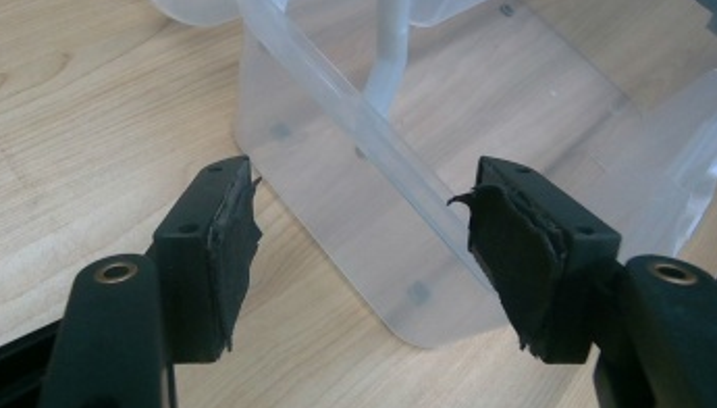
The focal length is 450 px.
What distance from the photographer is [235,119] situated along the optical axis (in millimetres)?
237

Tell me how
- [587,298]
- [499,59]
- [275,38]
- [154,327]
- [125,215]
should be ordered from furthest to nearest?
1. [499,59]
2. [125,215]
3. [275,38]
4. [587,298]
5. [154,327]

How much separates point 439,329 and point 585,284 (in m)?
0.135

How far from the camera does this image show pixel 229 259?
3.33 inches

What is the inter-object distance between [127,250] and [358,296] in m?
0.115

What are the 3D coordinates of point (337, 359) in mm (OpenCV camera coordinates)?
(-10, 74, 217)

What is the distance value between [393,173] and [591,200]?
0.208m

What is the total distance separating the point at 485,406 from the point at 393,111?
0.594ft

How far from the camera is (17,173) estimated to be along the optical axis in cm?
20.7

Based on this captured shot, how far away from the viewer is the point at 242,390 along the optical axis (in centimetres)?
19.7

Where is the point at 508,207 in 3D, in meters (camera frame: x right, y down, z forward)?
(0.031, 0.001, 0.095)

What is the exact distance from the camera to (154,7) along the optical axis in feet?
0.910

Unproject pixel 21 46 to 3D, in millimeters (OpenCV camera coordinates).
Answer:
(-187, -87, 237)

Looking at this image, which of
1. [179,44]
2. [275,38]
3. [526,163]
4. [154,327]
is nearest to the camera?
[154,327]

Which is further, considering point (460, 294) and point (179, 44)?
point (179, 44)

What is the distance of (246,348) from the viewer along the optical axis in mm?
205

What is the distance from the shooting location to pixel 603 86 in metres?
0.387

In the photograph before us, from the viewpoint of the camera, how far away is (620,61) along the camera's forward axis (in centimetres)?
41.3

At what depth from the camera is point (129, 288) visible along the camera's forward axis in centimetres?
6.6

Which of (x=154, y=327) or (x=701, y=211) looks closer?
(x=154, y=327)

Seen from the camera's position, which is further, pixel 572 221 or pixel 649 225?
pixel 649 225

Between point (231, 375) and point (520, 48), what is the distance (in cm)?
32.8

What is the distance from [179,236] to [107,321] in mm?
18
